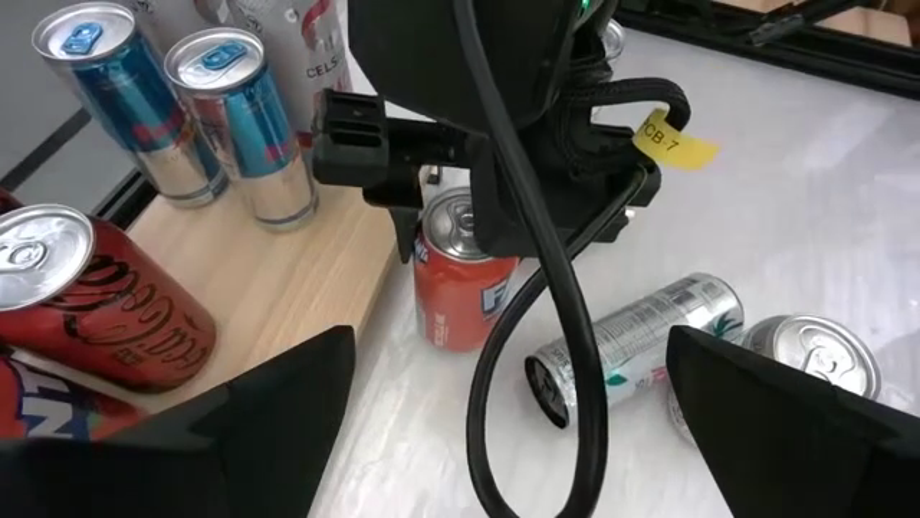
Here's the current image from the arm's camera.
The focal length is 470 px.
Prompt: Suppose the slim can at [219, 72] and the silver cola can at [697, 302] trade spots. Would the slim can at [219, 72] then be the one farther right in the image?
Response: yes

Prompt: If I'm looking into the lens and want the red can at [97, 310] moved next to the silver cola can at [697, 302], do I move it to my left or right?
Response: left

Prompt: If a printer prints this photo starting from its bottom edge, which of the slim can at [219, 72] or the red can at [97, 310] gets printed first?
Response: the red can

Prompt: Imagine wiping the image blank with a sideways stroke beginning at the left border. Does the slim can at [219, 72] vanish ahead of the centre point?
Response: yes

